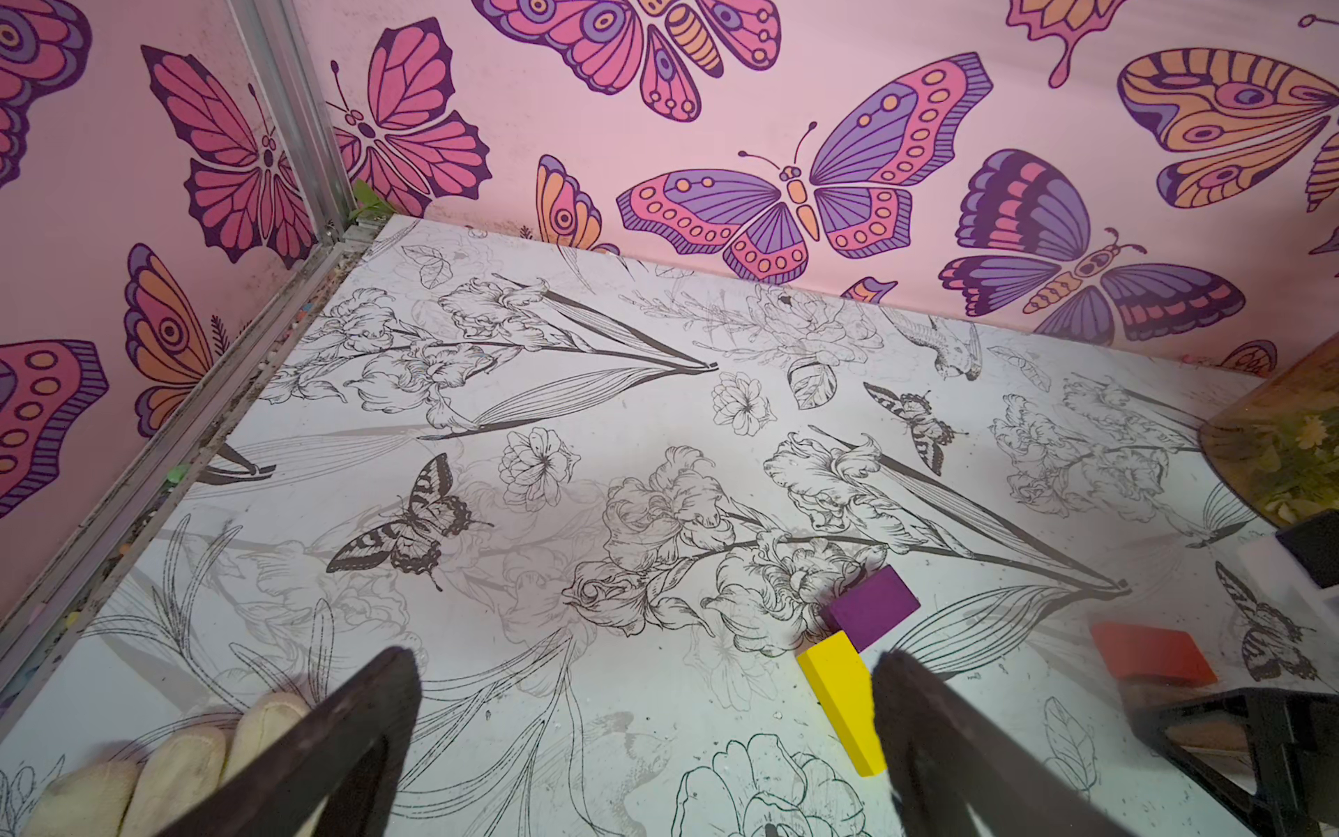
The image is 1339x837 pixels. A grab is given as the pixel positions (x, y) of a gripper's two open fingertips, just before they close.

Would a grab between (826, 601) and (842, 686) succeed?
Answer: No

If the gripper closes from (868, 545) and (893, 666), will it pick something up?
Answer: Yes

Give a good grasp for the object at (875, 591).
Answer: [[803, 608], [872, 660]]

